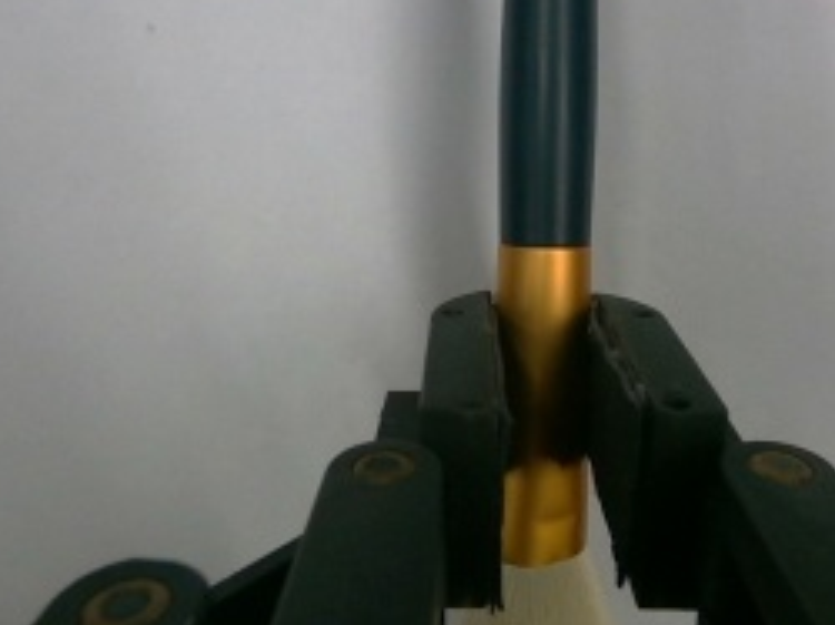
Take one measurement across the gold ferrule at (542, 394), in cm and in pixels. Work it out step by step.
True span ≈ 3.8 cm
Edges: (542, 248), (542, 563)
Span in pixels = 563 − 248 = 315 px
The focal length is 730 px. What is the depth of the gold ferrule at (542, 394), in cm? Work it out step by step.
Depth = focal length × true span ÷ span in pixels = 730 × 3.8 ÷ 315 = 8.8 cm
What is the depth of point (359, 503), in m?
0.062
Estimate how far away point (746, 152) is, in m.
0.131
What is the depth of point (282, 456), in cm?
12.9
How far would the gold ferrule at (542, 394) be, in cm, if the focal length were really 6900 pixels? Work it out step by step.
Depth = focal length × true span ÷ span in pixels = 6900 × 3.8 ÷ 315 = 83.2 cm
